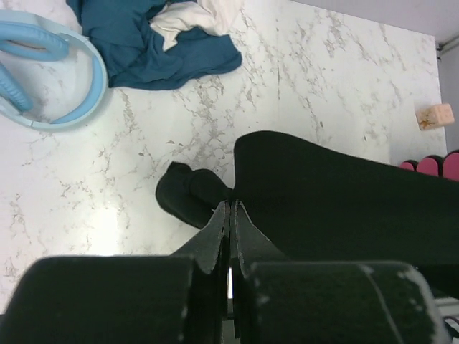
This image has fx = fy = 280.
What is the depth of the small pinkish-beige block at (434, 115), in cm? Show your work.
Actual size ≈ 5.4 cm
Opposite edges: (432, 106), (438, 126)
Apparent size = √((438 - 432)² + (126 - 106)²) = 21 px
Depth = focal length × actual size / apparent size = 280 × 5.4 / 21 = 72.0 cm
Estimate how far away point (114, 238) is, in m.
0.513
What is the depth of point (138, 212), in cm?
53.1
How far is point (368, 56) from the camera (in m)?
0.749
